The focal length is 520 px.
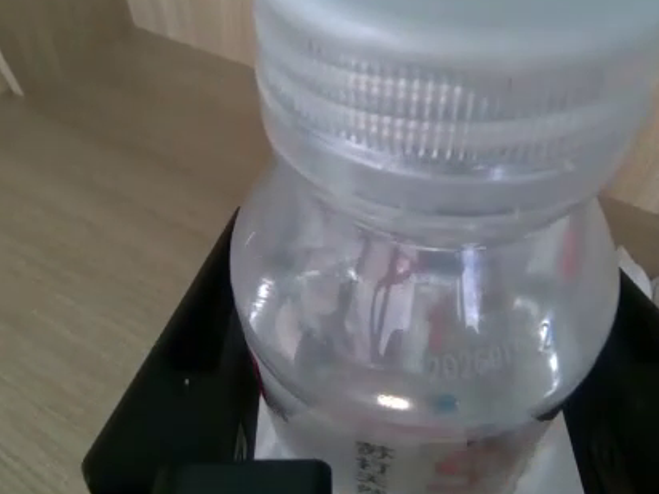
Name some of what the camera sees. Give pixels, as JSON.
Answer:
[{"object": "bottle", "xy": [424, 270]}]

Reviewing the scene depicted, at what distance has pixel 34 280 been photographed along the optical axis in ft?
1.16

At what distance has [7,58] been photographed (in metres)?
0.45

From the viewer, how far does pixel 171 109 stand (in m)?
0.45

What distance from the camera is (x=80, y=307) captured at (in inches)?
13.44

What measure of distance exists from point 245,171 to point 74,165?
0.448 feet

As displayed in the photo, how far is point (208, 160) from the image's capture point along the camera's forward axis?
1.367ft

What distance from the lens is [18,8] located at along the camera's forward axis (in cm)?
44.4

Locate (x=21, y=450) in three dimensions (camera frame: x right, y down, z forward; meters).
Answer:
(-0.168, 0.111, 0.290)

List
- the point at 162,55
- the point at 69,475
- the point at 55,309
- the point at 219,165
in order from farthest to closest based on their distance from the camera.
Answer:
the point at 162,55
the point at 219,165
the point at 55,309
the point at 69,475

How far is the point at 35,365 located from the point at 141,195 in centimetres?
13.9

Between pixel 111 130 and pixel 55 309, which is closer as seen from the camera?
pixel 55 309

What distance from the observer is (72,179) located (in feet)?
1.34

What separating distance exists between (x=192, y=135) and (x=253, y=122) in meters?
0.05

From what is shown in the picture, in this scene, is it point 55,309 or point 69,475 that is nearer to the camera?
point 69,475

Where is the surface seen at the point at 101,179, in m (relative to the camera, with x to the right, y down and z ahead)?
(-0.176, -0.052, 0.407)

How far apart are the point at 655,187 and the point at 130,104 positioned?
1.406ft

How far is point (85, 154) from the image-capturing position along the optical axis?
16.68 inches
